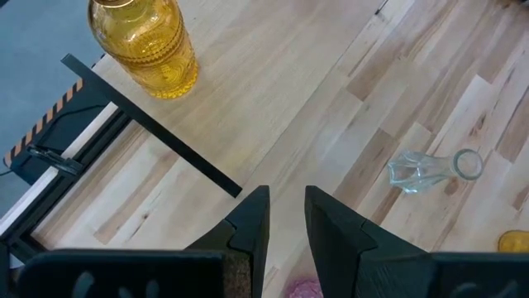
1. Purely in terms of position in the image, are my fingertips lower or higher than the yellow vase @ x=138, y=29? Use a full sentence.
The fingertips are lower in the image.
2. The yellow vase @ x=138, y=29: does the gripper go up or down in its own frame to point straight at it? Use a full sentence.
In the gripper frame, the vertical direction toward the yellow vase @ x=138, y=29 is up.
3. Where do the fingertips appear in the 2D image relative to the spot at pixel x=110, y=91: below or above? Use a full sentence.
The fingertips appear below the spot at pixel x=110, y=91 in the 2D image.
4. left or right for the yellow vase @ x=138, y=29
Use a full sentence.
The yellow vase @ x=138, y=29 is positioned to the gripper's left.
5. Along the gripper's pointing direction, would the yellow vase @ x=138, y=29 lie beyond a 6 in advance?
no
